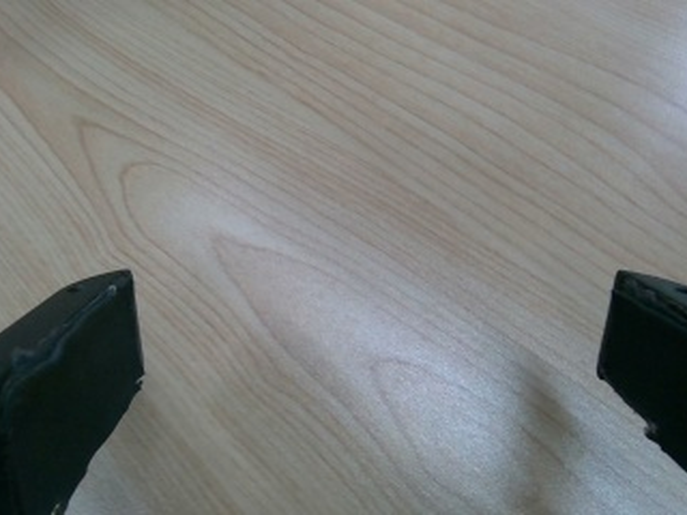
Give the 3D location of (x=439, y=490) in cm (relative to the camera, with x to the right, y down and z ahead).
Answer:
(2.1, 5.1, 10.2)

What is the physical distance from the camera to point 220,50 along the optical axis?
17.3 cm

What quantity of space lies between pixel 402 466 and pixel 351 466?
1.1 centimetres

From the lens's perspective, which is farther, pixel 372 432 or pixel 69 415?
pixel 372 432

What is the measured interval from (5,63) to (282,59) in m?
0.108

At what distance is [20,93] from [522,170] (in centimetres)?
17.7

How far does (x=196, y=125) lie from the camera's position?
0.508 feet

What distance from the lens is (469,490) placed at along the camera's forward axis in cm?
10.2

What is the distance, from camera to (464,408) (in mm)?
110

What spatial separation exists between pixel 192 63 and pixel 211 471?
0.140 meters

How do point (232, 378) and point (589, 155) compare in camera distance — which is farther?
point (589, 155)

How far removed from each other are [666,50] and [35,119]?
0.223 m

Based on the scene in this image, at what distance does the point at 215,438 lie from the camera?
108 mm

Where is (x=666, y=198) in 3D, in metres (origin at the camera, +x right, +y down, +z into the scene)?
(0.093, -0.017, 0.137)

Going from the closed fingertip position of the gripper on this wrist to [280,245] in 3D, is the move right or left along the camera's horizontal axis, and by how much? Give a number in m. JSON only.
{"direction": "left", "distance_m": 0.023}

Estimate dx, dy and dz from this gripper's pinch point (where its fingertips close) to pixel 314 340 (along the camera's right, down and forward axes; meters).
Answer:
(-0.012, 0.015, 0.006)

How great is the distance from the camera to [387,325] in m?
0.120

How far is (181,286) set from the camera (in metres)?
0.126

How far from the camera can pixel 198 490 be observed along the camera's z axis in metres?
0.102

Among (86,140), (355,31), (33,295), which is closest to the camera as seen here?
(33,295)

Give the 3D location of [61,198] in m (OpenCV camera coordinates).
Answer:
(-0.088, -0.018, 0.142)

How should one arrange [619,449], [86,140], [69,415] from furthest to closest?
1. [86,140]
2. [619,449]
3. [69,415]

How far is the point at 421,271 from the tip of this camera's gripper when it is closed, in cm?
2.2

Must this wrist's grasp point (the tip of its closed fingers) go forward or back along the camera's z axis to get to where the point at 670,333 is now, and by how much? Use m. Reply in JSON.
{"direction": "back", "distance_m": 0.040}

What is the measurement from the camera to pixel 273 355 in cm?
11.7

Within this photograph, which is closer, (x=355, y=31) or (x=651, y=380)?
(x=651, y=380)

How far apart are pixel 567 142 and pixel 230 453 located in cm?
13.2
